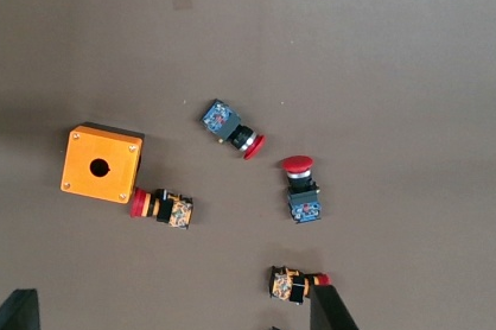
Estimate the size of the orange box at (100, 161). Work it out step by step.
True span ≈ 8.1 cm
Endpoints: (66, 155), (137, 169)
Apparent span = √((137 − 66)² + (169 − 155)²) = 72 px
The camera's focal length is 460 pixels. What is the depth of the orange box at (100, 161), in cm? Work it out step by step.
Depth = focal length × true span ÷ apparent span = 460 × 8.1 ÷ 72 = 51.8 cm
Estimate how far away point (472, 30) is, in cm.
55.6
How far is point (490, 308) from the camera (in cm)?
62.2
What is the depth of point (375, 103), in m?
0.570
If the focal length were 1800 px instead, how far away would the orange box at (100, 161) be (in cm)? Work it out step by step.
Depth = focal length × true span ÷ apparent span = 1800 × 8.1 ÷ 72 = 202.5 cm
